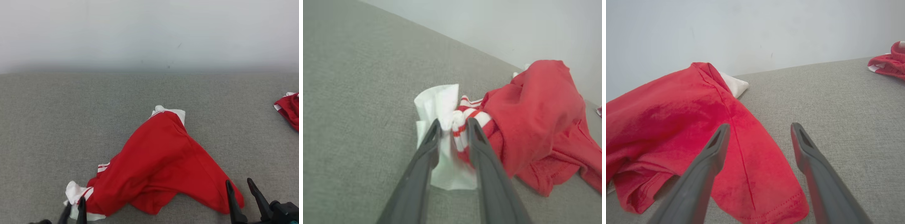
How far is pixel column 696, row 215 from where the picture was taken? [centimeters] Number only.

5.9

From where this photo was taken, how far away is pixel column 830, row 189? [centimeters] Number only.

6.1

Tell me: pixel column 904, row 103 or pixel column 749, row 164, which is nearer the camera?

pixel column 749, row 164

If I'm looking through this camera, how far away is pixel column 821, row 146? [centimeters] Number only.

17.0

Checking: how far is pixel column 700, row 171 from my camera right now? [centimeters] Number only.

7.2

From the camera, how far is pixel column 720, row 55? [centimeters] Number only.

60.1

